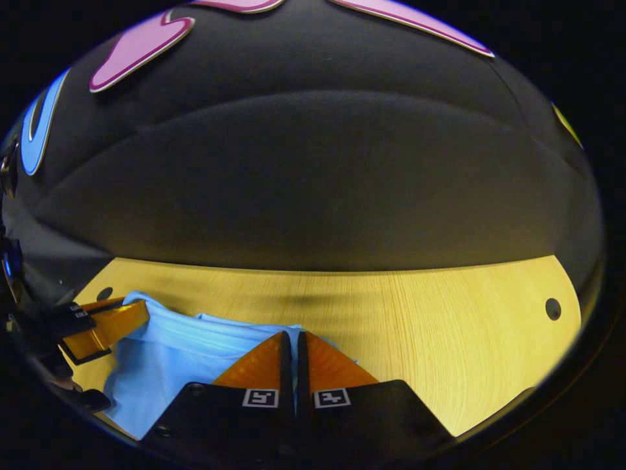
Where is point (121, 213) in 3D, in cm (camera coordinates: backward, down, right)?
(-20.2, -3.7, -26.9)

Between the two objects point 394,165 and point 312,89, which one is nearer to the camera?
point 312,89

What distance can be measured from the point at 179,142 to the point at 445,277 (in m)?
0.368

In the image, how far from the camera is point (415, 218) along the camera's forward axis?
18.9 cm

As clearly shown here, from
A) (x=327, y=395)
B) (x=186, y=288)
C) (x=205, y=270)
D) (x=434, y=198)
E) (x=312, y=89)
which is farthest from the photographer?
(x=205, y=270)

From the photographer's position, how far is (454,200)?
0.165 metres

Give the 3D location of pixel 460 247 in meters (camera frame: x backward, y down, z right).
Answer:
(-0.222, 0.016, 0.192)

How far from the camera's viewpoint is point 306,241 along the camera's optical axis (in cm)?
23.1

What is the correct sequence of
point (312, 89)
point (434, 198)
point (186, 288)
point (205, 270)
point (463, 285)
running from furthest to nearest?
point (205, 270) → point (186, 288) → point (463, 285) → point (434, 198) → point (312, 89)

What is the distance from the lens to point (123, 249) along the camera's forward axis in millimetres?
298

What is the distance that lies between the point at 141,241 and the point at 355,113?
1.177ft

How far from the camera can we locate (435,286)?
25.1 cm

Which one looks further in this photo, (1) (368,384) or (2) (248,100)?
(2) (248,100)

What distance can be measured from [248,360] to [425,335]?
7.90 inches

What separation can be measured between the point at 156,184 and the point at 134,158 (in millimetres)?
42

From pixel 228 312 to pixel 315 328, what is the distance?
123 mm

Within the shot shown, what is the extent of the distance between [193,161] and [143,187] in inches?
3.36

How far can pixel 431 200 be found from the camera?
169mm

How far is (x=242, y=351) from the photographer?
6.31 inches

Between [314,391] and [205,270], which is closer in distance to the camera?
[314,391]

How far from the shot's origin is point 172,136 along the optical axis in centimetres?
12.6

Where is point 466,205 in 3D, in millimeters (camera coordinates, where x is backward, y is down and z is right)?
(-167, -34, 156)

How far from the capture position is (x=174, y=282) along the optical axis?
0.307m
